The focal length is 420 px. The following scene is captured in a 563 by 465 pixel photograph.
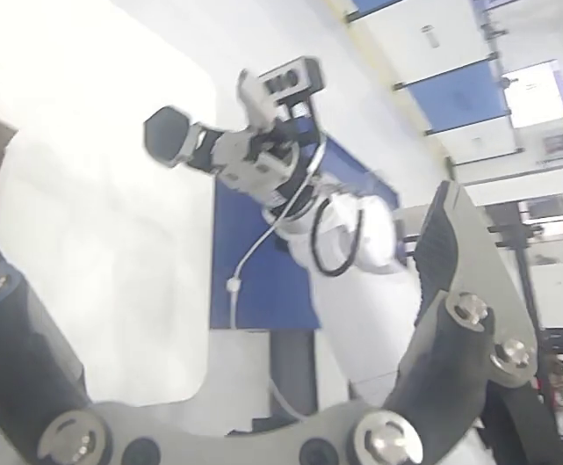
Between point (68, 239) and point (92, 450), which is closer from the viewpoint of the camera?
point (92, 450)

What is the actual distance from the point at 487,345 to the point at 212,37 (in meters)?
2.241

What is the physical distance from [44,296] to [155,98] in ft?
1.221

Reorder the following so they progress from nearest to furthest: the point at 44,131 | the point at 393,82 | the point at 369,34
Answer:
the point at 44,131
the point at 369,34
the point at 393,82

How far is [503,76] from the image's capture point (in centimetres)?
475.7

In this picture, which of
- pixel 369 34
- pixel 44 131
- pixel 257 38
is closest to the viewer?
pixel 44 131

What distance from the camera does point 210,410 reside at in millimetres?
1671

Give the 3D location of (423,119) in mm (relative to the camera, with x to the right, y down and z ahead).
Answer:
(1898, -1505, 5646)

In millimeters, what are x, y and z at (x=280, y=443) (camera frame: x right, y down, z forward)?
(0, 31, 67)

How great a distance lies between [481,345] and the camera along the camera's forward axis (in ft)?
0.277

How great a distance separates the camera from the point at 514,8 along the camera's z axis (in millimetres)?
6023

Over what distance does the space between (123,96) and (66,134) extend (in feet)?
0.442

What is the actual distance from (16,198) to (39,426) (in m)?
0.491

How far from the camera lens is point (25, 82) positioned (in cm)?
48.2

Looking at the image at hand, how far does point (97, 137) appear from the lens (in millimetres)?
572

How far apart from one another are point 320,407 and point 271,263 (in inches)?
67.31

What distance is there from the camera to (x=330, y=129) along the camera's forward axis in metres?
3.195

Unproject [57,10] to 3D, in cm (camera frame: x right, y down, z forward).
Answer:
(-31.9, -31.5, 53.0)

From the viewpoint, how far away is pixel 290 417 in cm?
207.4

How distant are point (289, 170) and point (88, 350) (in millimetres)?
354

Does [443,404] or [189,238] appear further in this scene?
[189,238]

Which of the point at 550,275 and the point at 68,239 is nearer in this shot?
the point at 68,239

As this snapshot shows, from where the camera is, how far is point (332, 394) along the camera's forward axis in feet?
8.017
